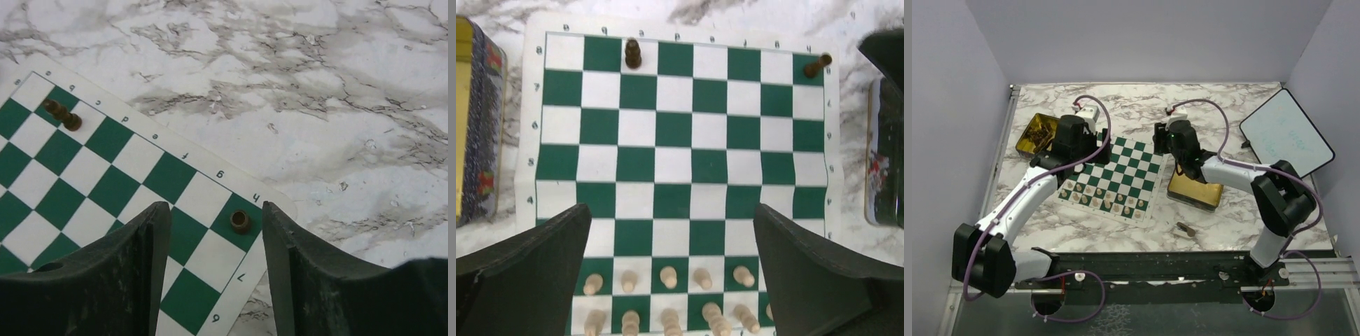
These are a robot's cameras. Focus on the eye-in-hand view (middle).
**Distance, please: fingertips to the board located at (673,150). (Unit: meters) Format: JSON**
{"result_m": 0.164}

